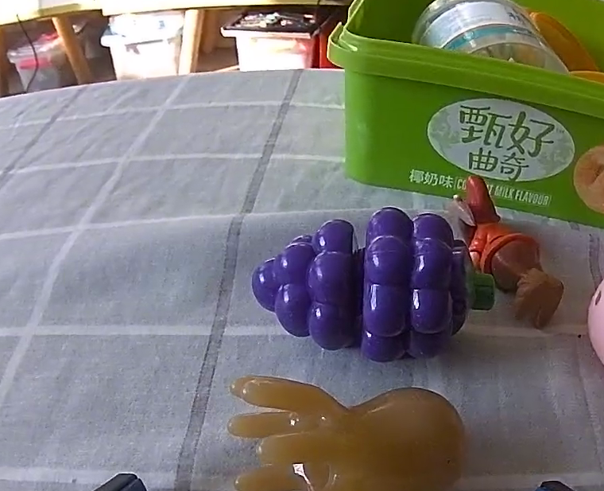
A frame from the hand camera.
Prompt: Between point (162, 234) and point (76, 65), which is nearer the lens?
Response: point (162, 234)

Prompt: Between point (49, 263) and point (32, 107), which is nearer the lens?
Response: point (49, 263)

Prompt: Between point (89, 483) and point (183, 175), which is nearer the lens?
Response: point (89, 483)

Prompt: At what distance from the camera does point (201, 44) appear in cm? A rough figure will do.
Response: about 118cm

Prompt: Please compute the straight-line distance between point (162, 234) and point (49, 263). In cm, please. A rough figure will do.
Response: about 5cm

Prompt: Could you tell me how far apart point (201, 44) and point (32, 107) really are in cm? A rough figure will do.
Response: about 88cm

